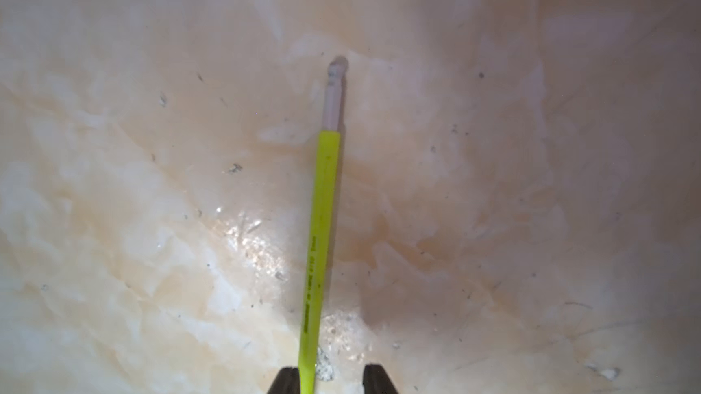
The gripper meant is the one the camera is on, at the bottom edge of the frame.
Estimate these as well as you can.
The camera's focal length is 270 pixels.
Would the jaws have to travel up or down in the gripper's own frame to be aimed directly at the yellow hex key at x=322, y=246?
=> up
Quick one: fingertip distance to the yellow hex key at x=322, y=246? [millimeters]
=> 48
